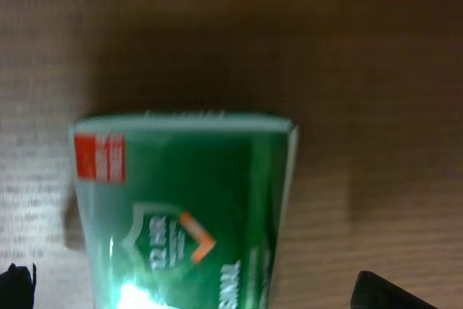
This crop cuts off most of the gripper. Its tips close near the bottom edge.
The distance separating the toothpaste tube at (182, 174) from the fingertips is 4.1 centimeters.
